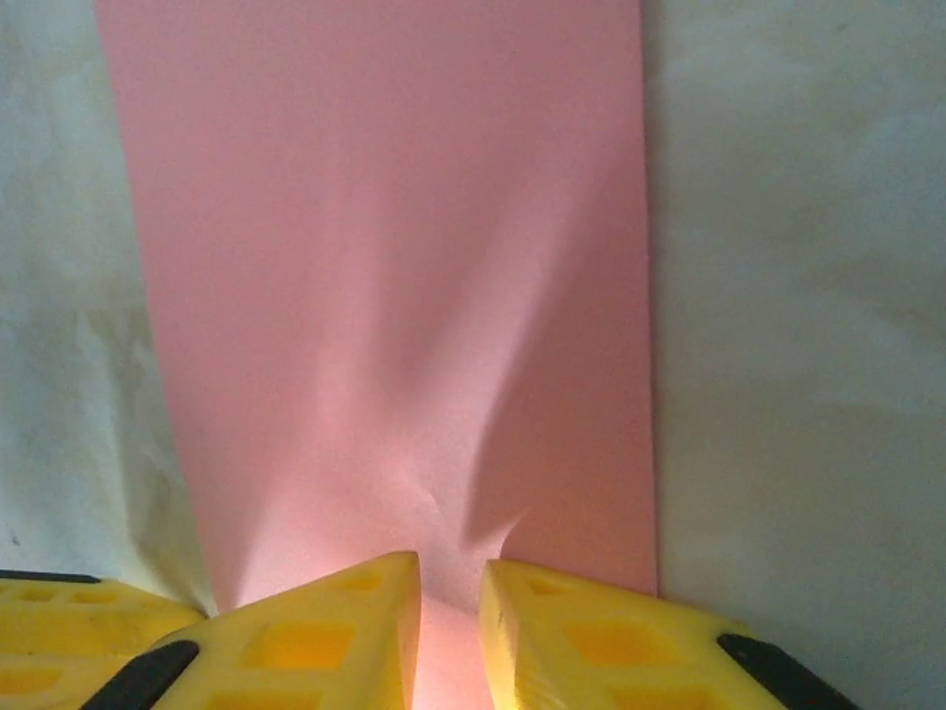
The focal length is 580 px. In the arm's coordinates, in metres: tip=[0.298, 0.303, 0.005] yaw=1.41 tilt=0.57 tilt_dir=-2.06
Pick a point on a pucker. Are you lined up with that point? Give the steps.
Pucker: at (444, 496)
Where the gripper would land: (477, 581)
Error right in the image ≈ -0.005 m
Error up in the image ≈ 0.014 m
Image right, in the arm's axes = (cos(yaw), sin(yaw)) = (cos(1.41), sin(1.41)) = (0.160, 0.987)
Image up, in the arm's axes = (-sin(yaw), cos(yaw)) = (-0.987, 0.160)
Move = error right × image right + error up × image up = -0.005 × (0.160, 0.987) + 0.014 × (-0.987, 0.160) = (-0.015, -0.003) m
Goal = tip + move = (0.298, 0.303) + (-0.015, -0.003) = (0.283, 0.300) m
Distance to move = √((-0.015)² + (-0.003)²) = 0.015 m
Lined up (within 0.02 m)? 0.015 < 0.02, so yes
